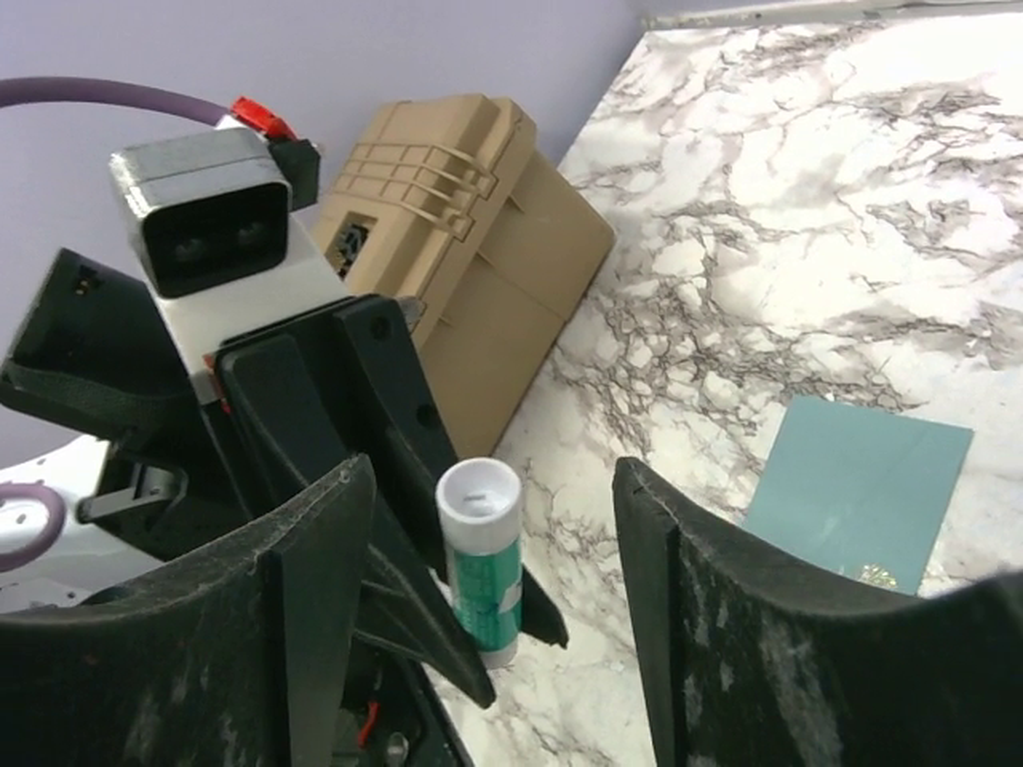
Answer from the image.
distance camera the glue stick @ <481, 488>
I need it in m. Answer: 0.144 m
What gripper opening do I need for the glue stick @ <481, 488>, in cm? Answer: 1.8 cm
